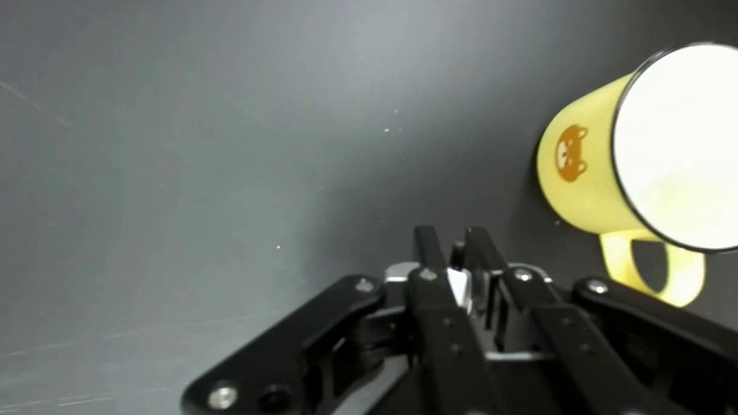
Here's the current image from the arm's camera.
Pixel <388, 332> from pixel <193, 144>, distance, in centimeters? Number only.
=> 19.0
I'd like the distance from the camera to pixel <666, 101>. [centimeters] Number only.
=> 20.4
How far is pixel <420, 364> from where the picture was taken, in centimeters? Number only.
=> 9.5
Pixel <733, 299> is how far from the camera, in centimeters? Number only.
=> 28.9
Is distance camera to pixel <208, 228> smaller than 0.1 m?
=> no
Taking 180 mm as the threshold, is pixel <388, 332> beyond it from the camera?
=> no
